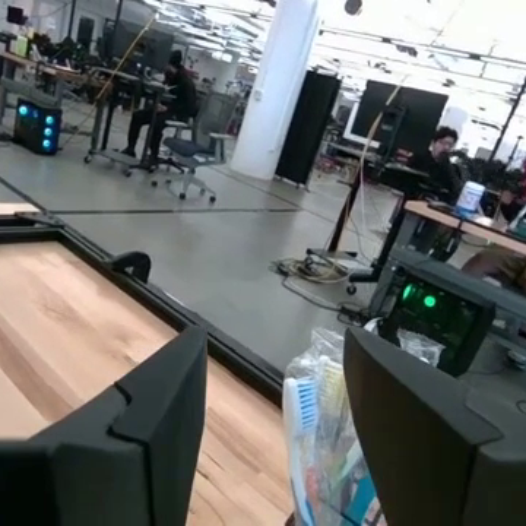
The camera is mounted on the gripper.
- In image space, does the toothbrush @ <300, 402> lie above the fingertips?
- no
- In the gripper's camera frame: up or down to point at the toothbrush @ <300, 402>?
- down
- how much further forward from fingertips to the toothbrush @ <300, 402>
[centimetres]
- 10.1 cm
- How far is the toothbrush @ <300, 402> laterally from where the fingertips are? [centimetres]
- 2.4 cm right
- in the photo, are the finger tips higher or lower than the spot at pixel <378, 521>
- higher
